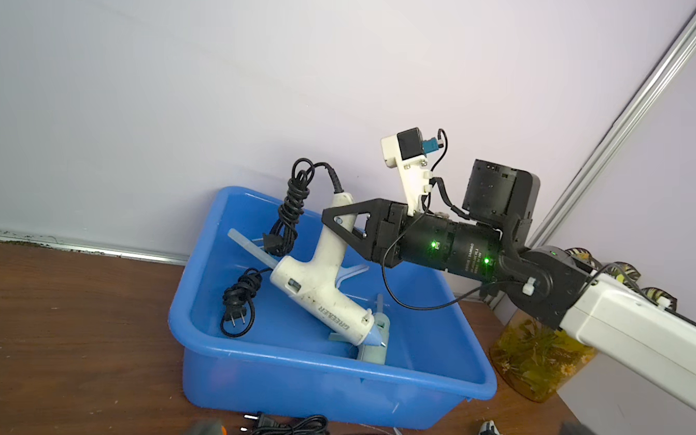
[request] Does point 100,27 or point 368,369 sit farther from the camera?
[reply] Point 100,27.
[request] Work out how far point 553,298 is from the camera's viewpoint.
[reply] 30.5 centimeters.
[request] Identify the one closer to the camera: point 532,255 or point 482,355.
[reply] Point 532,255.
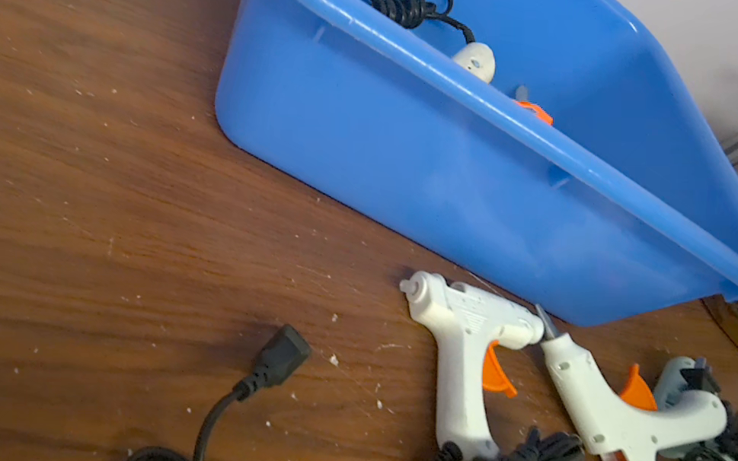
[request] Does point 350,122 or point 131,341 sit farther from the camera?
[reply] Point 350,122.
[request] Work out how far point 167,47 is from the camera's viewpoint.
[reply] 31.3 centimeters.
[request] Identify the one closer to the camera: point 217,164 or point 210,30.
[reply] Point 217,164.
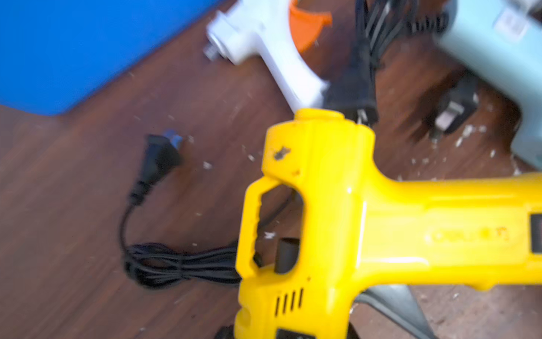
[request] Does point 131,281 or point 531,305 sit farther from the camera?
[reply] Point 131,281.
[request] Work out how far point 338,333 is from the camera's viewpoint.
[reply] 6.6 centimeters.
[request] Identify the one closer to the camera: point 0,119 or point 273,228.
[reply] Point 273,228.
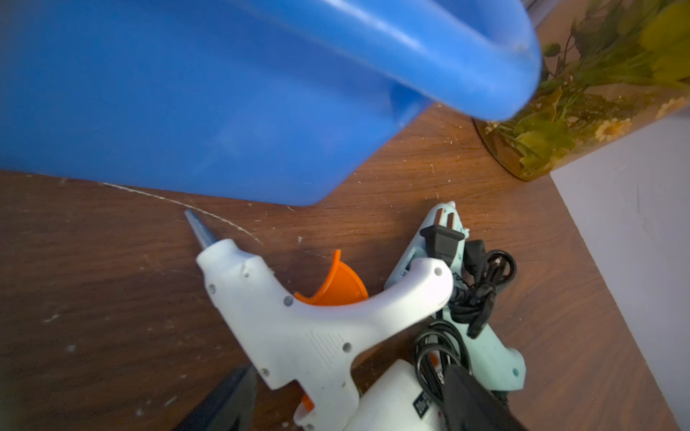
[request] Does point 547,287 or point 138,299 sit farther from the camera?
[reply] Point 547,287.
[request] Work out how far point 278,250 is from the camera's viewpoint.
[reply] 14.5 centimeters.
[request] Identify the one closer to the camera: point 109,262 or point 489,199.
[reply] Point 109,262.
